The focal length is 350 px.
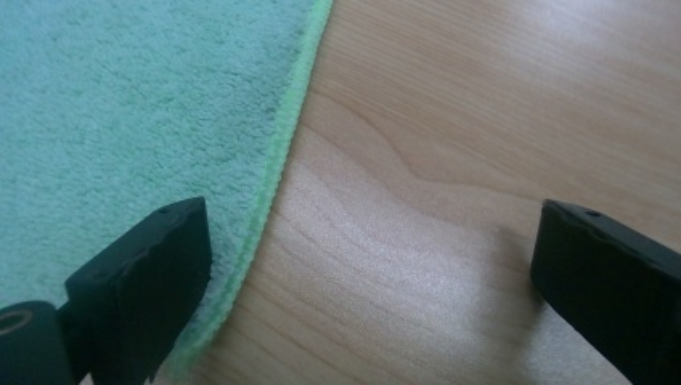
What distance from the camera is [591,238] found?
0.069 meters

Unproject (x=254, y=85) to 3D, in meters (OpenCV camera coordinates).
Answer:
(-0.026, -0.033, 0.107)

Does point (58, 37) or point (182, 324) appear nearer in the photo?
point (182, 324)

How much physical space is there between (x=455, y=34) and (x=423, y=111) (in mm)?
39

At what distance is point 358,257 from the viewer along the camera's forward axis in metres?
0.102

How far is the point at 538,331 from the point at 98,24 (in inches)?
6.73

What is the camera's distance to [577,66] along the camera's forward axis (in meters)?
0.130

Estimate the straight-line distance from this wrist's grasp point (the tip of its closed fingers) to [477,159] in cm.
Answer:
4.0

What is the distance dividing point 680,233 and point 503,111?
0.209 feet

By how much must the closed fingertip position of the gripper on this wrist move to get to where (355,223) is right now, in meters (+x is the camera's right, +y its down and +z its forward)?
(-0.004, 0.003, -0.007)

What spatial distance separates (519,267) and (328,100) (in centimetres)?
8.1

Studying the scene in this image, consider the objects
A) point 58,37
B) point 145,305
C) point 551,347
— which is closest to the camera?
point 145,305

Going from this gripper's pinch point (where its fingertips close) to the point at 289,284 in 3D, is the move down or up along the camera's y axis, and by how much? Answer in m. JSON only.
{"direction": "down", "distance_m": 0.020}

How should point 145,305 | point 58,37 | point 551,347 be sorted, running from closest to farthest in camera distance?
1. point 145,305
2. point 551,347
3. point 58,37

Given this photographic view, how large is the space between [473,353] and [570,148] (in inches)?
2.97

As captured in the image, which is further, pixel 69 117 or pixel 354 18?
pixel 354 18

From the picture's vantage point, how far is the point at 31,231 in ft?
0.293

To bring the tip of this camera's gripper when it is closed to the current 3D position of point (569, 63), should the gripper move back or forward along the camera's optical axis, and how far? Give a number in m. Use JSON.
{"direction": "forward", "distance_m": 0.018}

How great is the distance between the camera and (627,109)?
12.2 cm

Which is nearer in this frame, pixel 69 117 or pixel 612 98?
pixel 69 117

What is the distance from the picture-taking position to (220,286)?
88mm

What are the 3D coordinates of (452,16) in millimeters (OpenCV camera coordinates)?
(45, -70, 139)

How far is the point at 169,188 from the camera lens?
0.310 feet

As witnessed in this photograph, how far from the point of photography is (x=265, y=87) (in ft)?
0.350

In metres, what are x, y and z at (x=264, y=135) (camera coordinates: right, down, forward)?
(-0.022, -0.016, 0.100)

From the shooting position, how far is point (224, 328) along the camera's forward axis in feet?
0.302

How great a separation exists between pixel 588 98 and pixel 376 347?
0.373 ft
